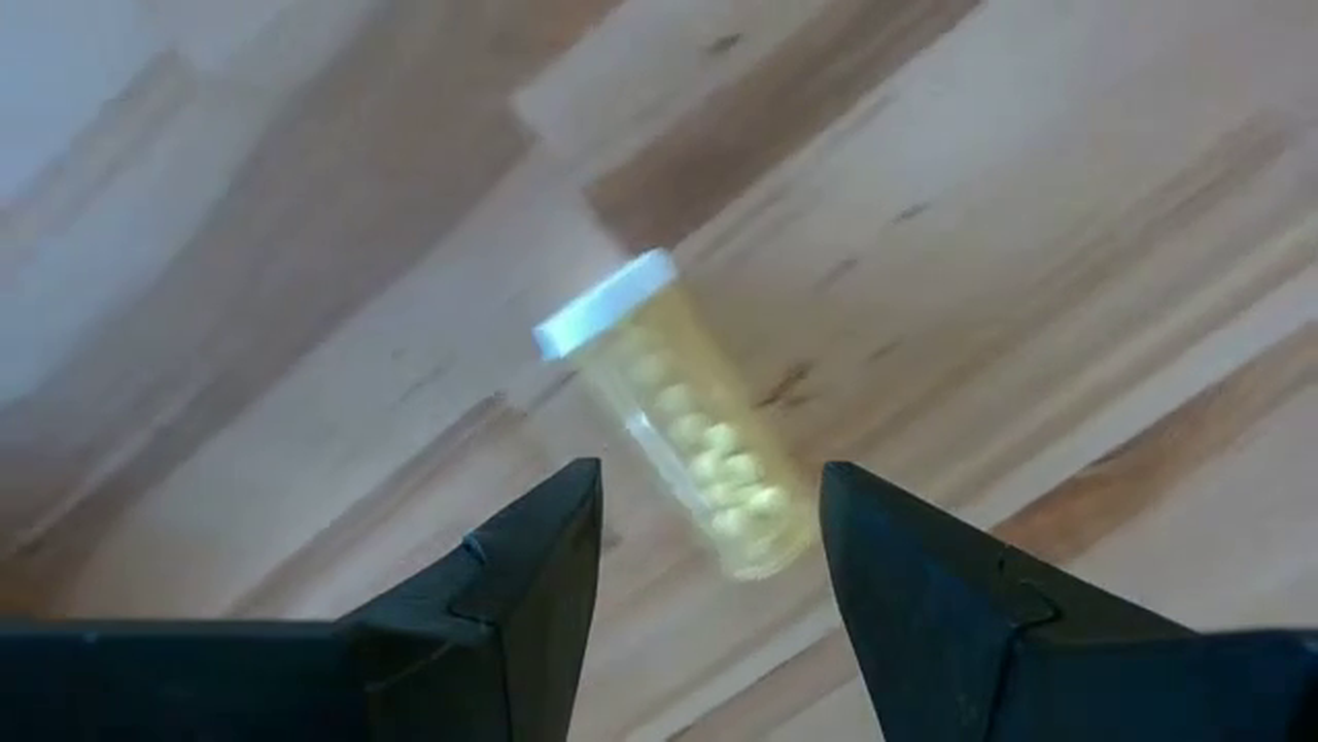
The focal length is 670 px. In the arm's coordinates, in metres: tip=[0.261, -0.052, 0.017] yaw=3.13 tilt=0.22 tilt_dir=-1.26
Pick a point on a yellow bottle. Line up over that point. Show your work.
Yellow bottle: pixel (690, 446)
Where the gripper would land: (722, 440)
Offset right in the image ≈ -0.007 m
Offset up in the image ≈ -0.002 m
Image right, in the arm's axes = (cos(yaw), sin(yaw)) = (cos(3.13), sin(3.13)) = (-1.000, 0.012)
Image up, in the arm's axes = (-sin(yaw), cos(yaw)) = (-0.012, -1.000)
Move = offset right × image right + offset up × image up = -0.007 × (-1.000, 0.012) + (-0.002) × (-0.012, -1.000) = (0.007, 0.002) m
Target = tip + move = (0.261, -0.052) + (0.007, 0.002) = (0.268, -0.050) m
Distance to move = √(0.007² + 0.002²) = 0.007 m
Lined up before moving (within 0.02 m)? 0.007 < 0.02, so yes
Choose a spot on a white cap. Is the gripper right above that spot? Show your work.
White cap: pixel (604, 306)
Where the gripper would land: (722, 440)
Offset right in the image ≈ -0.025 m
Offset up in the image ≈ 0.029 m
Image right, in the arm's axes = (cos(yaw), sin(yaw)) = (cos(3.13), sin(3.13)) = (-1.000, 0.012)
Image up, in the arm's axes = (-sin(yaw), cos(yaw)) = (-0.012, -1.000)
Move = offset right × image right + offset up × image up = -0.025 × (-1.000, 0.012) + 0.029 × (-0.012, -1.000) = (0.025, -0.029) m
Target = tip + move = (0.261, -0.052) + (0.025, -0.029) = (0.286, -0.081) m
Distance to move = √(0.025² + (-0.029)²) = 0.038 m
Lined up (within 0.02 m)? 0.038 ≥ 0.02, so no
